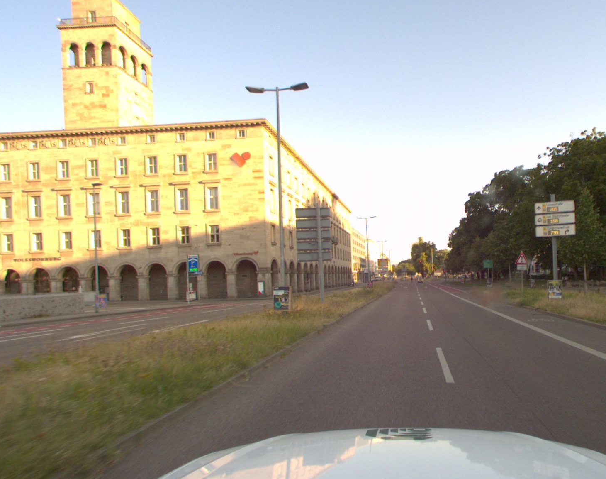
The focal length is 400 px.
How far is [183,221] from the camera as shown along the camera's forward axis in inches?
2016

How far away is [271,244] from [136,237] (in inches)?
609

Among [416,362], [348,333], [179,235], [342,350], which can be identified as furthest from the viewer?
[179,235]

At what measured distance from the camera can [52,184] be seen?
55.7m

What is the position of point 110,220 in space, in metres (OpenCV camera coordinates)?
(-21.33, -1.85, 53.42)

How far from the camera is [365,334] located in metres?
10.9

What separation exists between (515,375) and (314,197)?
68.0m

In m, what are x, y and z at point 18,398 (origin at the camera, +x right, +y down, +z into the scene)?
(-3.04, 1.76, 5.13)

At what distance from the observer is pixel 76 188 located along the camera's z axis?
54.9 m

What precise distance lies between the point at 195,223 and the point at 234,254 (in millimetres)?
5695

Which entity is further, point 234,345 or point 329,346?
point 329,346

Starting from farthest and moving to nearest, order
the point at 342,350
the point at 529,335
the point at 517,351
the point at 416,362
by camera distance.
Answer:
the point at 529,335, the point at 342,350, the point at 517,351, the point at 416,362

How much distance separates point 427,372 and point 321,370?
1808 mm

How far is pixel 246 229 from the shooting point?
49112mm

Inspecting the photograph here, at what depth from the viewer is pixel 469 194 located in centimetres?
7387

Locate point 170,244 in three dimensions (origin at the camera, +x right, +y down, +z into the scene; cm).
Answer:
(-1454, 76, 5132)

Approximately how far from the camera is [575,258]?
21.3 meters

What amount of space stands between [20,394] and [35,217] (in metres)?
60.5

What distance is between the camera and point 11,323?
2538cm

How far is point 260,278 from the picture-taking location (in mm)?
48177

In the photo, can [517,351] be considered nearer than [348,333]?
Yes

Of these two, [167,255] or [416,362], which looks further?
[167,255]

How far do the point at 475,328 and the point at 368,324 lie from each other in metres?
3.62
